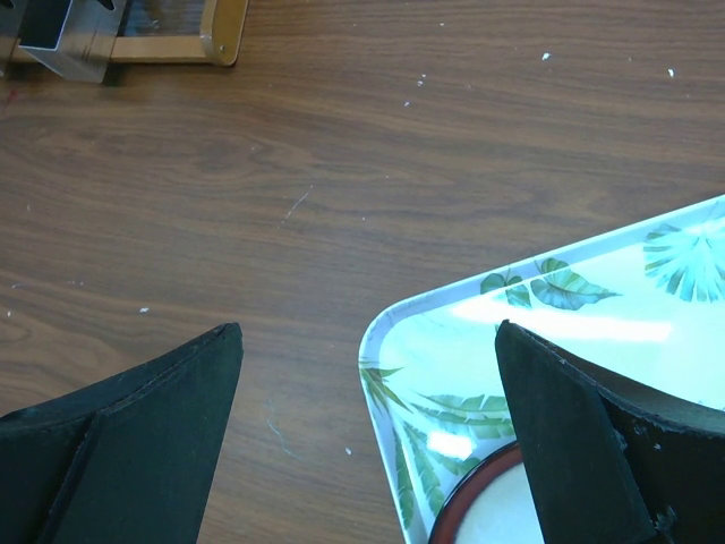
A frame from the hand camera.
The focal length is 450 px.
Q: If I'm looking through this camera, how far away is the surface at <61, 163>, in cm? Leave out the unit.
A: 42.7
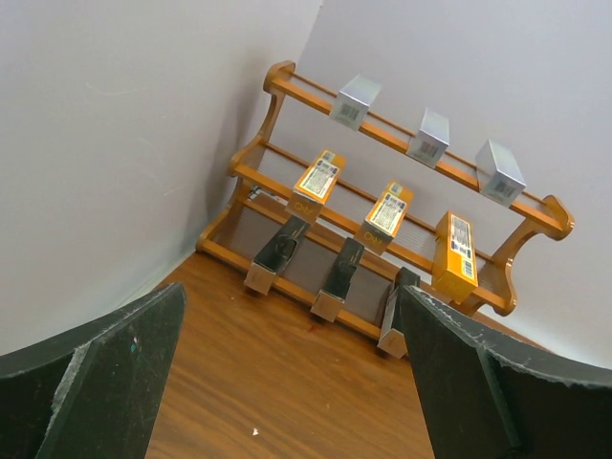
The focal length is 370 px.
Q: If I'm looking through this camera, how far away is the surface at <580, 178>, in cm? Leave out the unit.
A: 68.0
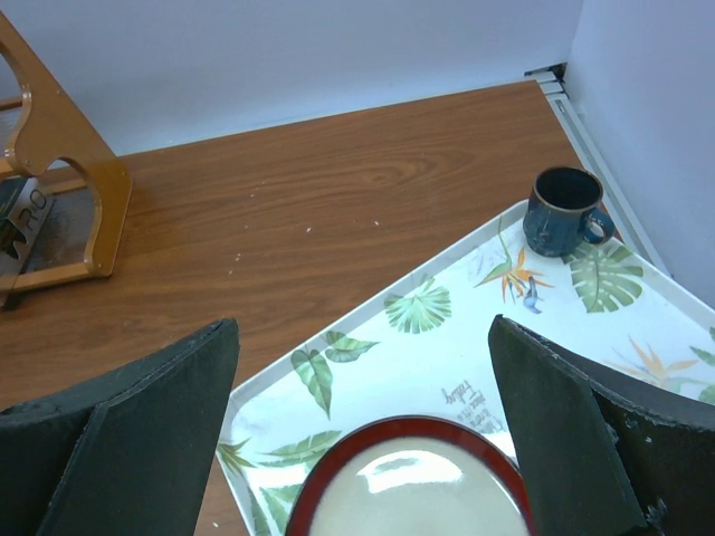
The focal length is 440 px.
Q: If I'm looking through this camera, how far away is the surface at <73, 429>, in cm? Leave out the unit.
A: 6.7
